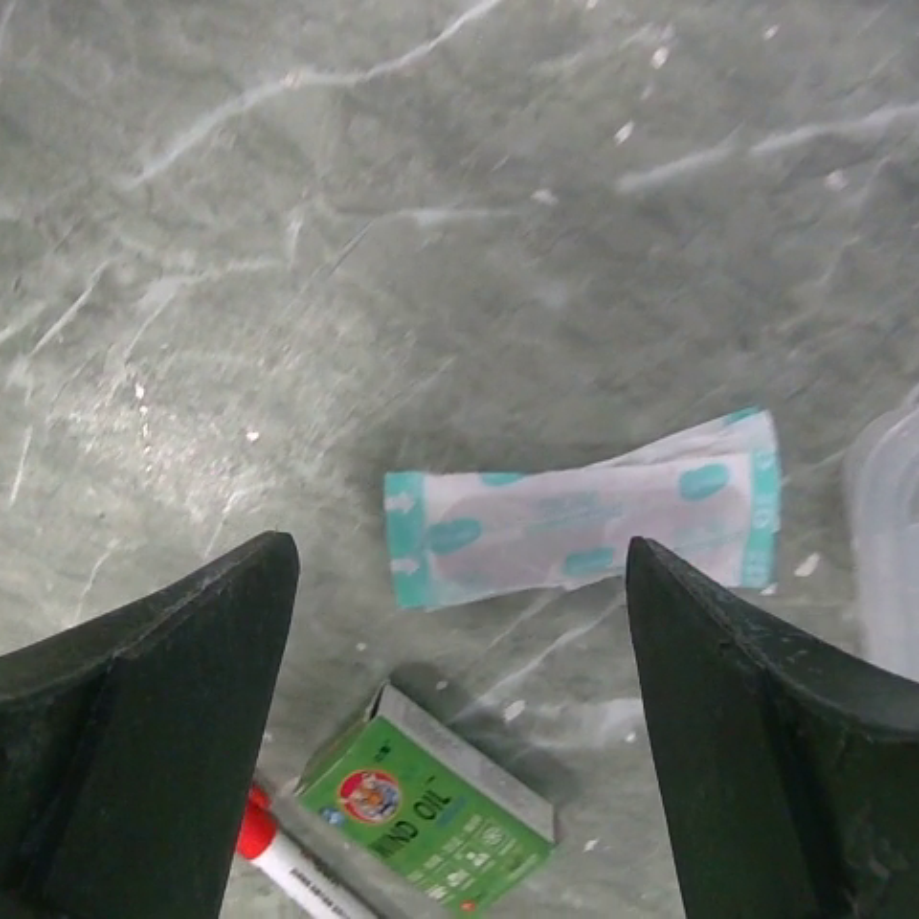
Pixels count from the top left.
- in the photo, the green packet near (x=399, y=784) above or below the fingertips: below
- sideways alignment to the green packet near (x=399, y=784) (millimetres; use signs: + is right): -22
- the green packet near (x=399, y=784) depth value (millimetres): 174
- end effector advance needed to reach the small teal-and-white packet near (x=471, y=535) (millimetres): 9
